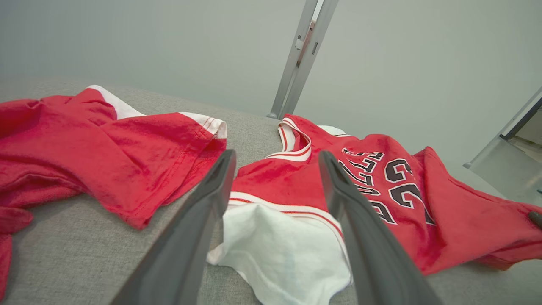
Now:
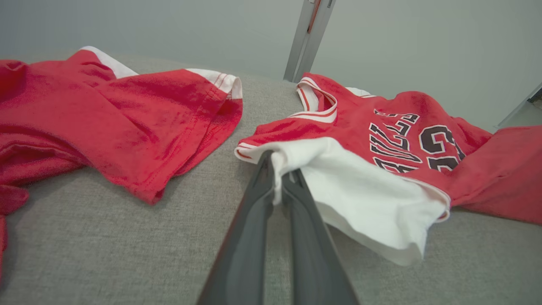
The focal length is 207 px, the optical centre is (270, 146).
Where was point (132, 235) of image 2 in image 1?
[120, 257]
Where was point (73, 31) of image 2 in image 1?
[76, 58]
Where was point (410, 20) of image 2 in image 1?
[384, 67]
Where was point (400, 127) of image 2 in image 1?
[367, 163]
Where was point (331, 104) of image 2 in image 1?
[306, 143]
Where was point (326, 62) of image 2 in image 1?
[310, 100]
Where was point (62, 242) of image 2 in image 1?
[59, 260]
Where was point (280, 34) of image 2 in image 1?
[268, 73]
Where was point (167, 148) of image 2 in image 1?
[156, 180]
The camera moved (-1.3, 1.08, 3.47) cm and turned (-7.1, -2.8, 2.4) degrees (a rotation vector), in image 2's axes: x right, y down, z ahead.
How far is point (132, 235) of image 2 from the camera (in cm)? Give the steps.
Same point in image 1: (120, 257)
Lens distortion: too large to triangulate
Depth by eye ≈ 13.0 cm
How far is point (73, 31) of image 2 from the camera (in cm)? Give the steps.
Same point in image 1: (76, 58)
Lens distortion: too large to triangulate
Depth by eye ≈ 53.7 cm
